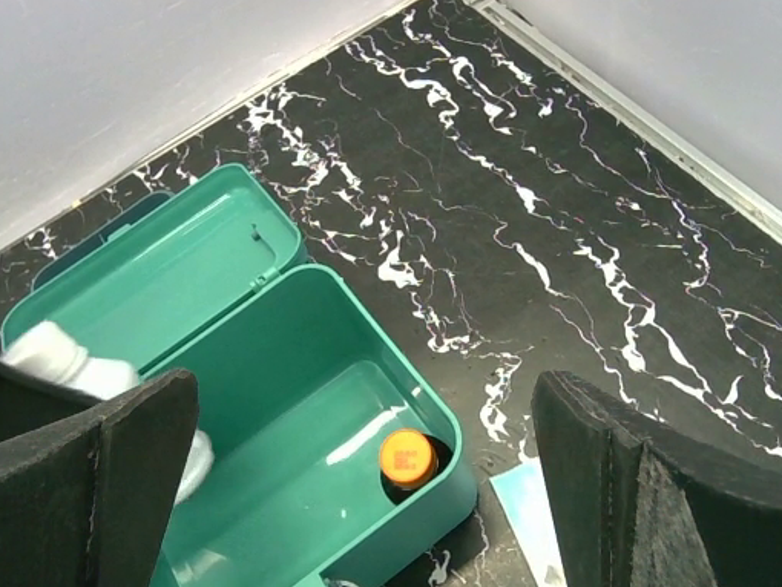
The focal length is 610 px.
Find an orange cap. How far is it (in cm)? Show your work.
Location: (407, 457)
Endpoints: (408, 429), (408, 488)
Apparent span = 488 − 429 = 59 px
Real span ≈ 3.0 cm
Distance from the camera = focal length × real span ÷ apparent span = 610 × 3.0 ÷ 59 = 31.0 cm
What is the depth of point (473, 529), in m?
0.388
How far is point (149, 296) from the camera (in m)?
0.441
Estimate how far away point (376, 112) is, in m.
0.592
